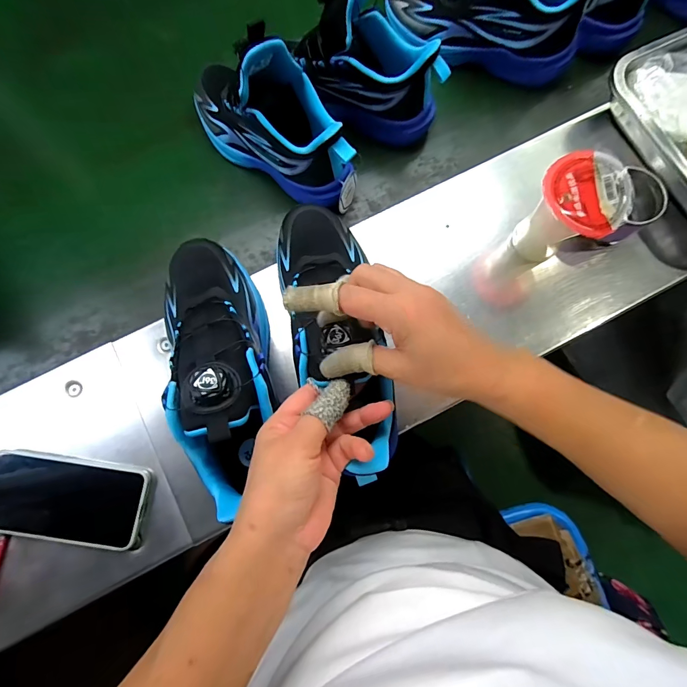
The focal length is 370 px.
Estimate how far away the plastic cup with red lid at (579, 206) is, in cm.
38.2
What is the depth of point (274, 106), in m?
0.387
